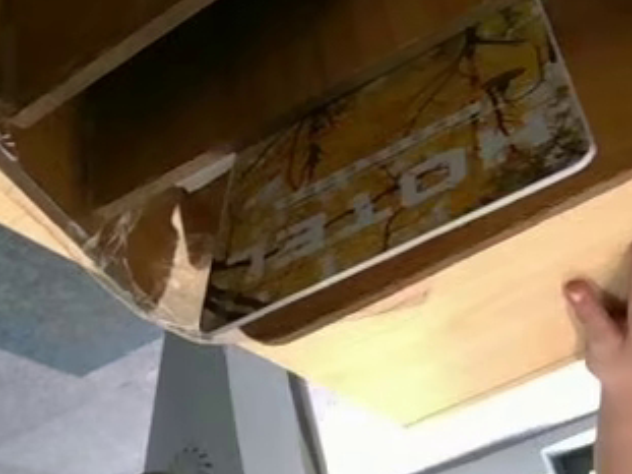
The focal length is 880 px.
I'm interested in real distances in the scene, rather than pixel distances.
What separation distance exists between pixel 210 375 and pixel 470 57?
1328 mm

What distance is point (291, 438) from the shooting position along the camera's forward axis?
1517 mm

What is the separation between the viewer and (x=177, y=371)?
1454mm

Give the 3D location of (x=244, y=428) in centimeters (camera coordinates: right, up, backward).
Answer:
(-11.5, -30.7, -137.6)

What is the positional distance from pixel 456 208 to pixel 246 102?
5.6 cm

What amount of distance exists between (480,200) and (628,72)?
61mm

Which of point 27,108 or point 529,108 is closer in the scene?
point 529,108

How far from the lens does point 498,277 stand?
49.8 cm

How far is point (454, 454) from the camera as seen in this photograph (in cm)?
354.9

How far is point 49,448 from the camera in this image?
2474 millimetres

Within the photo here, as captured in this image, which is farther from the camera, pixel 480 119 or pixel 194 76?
pixel 194 76

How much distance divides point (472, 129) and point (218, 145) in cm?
5.0

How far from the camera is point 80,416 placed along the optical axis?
234.5cm

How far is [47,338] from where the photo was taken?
1.952m

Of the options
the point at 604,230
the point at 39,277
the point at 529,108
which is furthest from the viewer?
the point at 39,277

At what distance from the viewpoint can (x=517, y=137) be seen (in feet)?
0.359

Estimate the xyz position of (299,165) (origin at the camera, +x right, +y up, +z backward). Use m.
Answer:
(-0.003, 0.011, -0.136)

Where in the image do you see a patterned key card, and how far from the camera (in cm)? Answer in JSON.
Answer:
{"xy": [397, 157], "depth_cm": 12.3}
